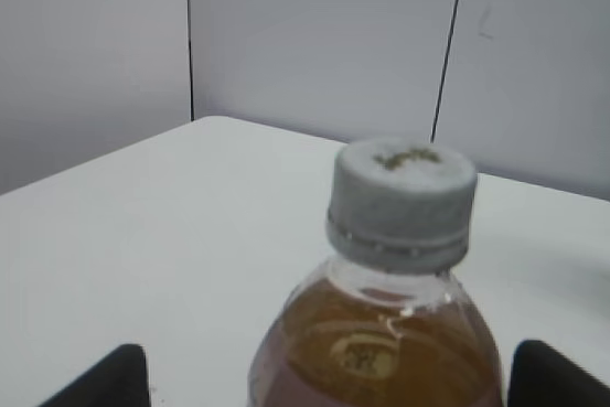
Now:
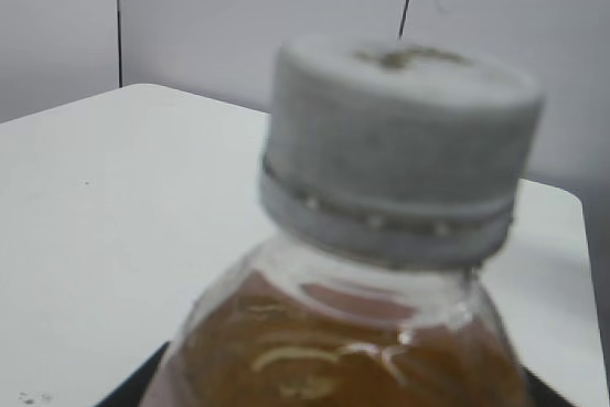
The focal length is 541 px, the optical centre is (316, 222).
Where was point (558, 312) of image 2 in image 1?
[597, 318]
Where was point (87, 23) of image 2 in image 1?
[163, 64]
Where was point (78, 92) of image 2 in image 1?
[156, 124]
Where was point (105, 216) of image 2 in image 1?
[188, 236]
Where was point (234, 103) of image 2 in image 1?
[293, 128]
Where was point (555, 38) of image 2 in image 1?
[595, 58]
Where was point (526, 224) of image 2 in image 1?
[570, 236]
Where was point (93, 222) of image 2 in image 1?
[178, 241]
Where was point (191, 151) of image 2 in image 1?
[257, 176]
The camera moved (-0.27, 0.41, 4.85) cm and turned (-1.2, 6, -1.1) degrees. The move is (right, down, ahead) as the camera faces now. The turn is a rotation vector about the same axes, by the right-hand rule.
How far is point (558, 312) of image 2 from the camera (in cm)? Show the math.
Match in image 1: (597, 318)
Lens distortion: small
Without the rotation = (597, 318) rotated by (1.2, -6, 1.1) degrees = (526, 307)
Disparity in x = 526 - 558 = -32 px
Pixels from centre = 526 - 316 = 210 px
Depth = (focal length * move right - pixels from centre * move ahead) / disparity = (541 * (-0.27) - 210 * 4.85) / (-32) = (-146.07 - 1018.5) / (-32) = -1164.57 / (-32) = 36.4 cm
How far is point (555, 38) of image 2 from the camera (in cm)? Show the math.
Match in image 1: (595, 58)
Lens distortion: small
Without the rotation = (595, 58) rotated by (1.2, -6, 1.1) degrees = (531, 58)
Disparity in x = 531 - 555 = -24 px
Pixels from centre = 531 - 316 = 215 px
Depth = (focal length * move right - pixels from centre * move ahead) / disparity = (541 * (-0.27) - 215 * 4.85) / (-24) = (-146.07 - 1042.75) / (-24) = -1188.82 / (-24) = 49.5 cm
